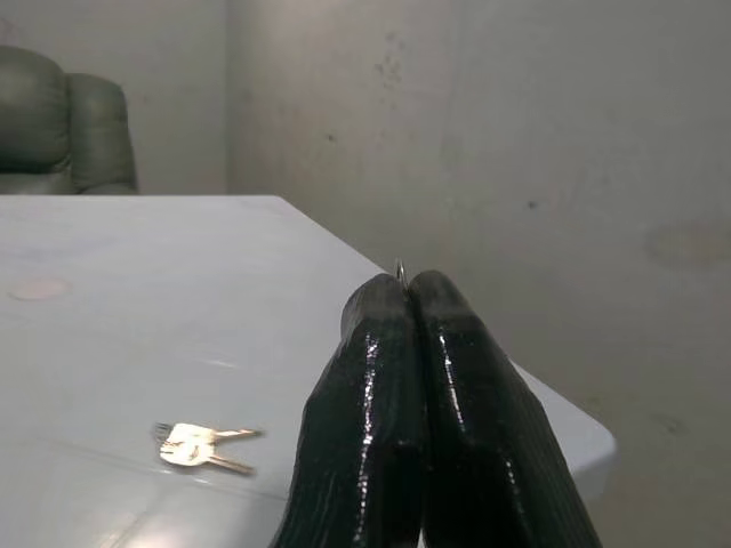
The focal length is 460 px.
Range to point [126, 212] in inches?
32.7 in
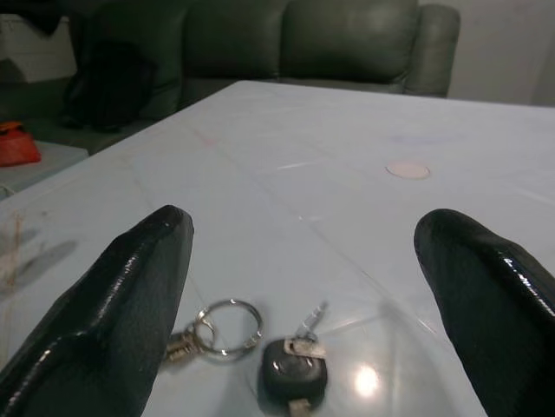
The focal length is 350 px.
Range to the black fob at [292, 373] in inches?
6.8 in
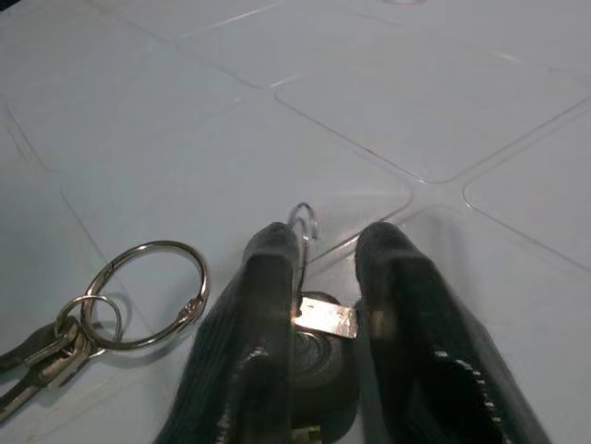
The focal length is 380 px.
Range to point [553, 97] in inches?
6.5 in
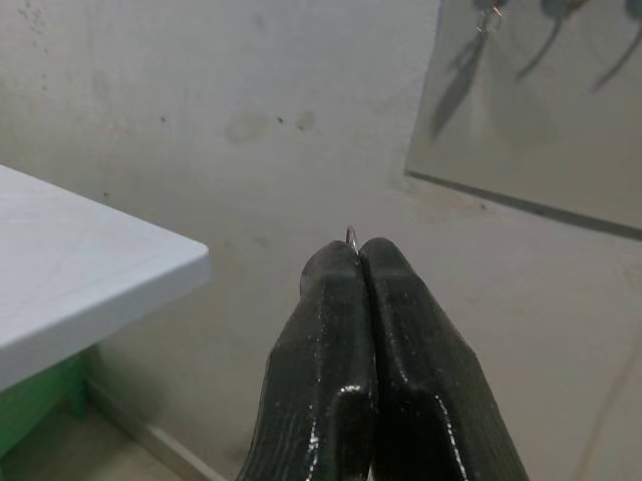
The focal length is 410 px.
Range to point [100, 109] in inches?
29.6 in
